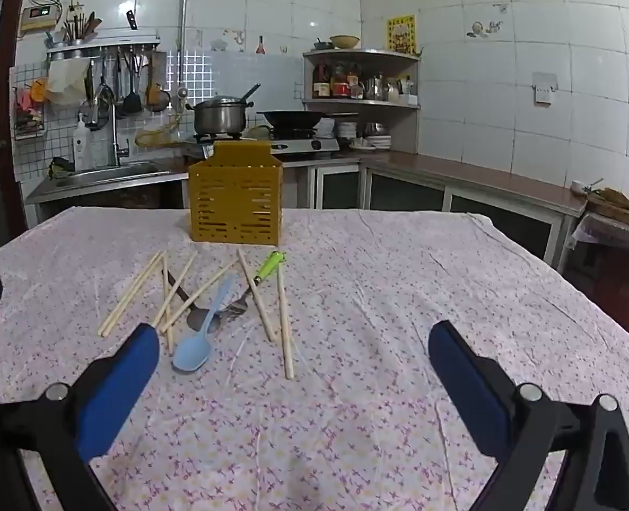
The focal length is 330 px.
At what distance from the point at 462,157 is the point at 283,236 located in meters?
1.584

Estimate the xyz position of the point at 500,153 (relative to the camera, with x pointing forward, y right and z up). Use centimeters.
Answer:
(153.7, 104.2, 53.5)

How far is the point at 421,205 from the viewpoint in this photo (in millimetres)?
1440

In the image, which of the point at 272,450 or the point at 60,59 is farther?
the point at 60,59

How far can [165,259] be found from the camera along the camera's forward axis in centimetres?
45.3

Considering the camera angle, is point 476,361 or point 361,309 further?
point 361,309

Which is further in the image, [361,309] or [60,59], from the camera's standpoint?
[60,59]

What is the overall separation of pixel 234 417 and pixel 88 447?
18.5 cm

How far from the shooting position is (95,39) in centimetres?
105.2

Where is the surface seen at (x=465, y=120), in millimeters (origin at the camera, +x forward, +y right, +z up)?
(1648, 899, 769)

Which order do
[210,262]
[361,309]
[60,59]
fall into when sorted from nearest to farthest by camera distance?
1. [361,309]
2. [210,262]
3. [60,59]

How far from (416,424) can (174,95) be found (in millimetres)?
1754

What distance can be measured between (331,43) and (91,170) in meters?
1.581

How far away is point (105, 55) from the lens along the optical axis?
111.4 cm

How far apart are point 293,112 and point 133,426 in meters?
1.553

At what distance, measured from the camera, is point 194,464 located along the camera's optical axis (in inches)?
7.00

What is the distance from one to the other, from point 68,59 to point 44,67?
20.6 centimetres

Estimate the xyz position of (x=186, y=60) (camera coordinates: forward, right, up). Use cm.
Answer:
(141.2, -66.9, 103.1)

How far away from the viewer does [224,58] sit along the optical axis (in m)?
1.543

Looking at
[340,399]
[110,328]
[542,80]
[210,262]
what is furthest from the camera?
[542,80]

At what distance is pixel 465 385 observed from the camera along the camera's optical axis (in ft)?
0.272

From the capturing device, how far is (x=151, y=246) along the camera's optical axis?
495mm

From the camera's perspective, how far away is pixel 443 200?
1319 mm
